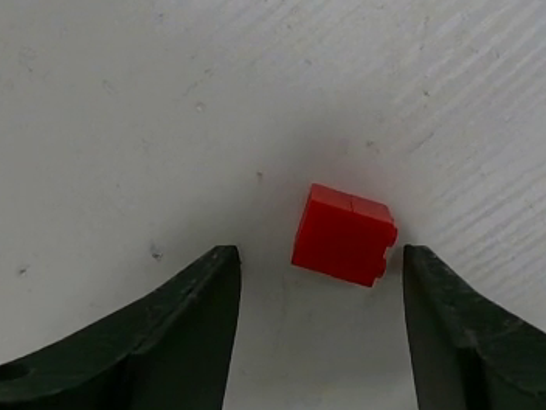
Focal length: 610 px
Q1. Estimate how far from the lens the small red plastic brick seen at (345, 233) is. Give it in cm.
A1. 13.4 centimeters.

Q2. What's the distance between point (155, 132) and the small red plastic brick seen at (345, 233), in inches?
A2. 2.0 inches.

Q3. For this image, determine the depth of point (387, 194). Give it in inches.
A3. 5.6 inches.

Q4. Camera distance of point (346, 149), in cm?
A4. 14.1 centimeters.

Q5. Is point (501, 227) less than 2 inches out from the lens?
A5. No.

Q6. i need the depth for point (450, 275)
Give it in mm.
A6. 116 millimeters.

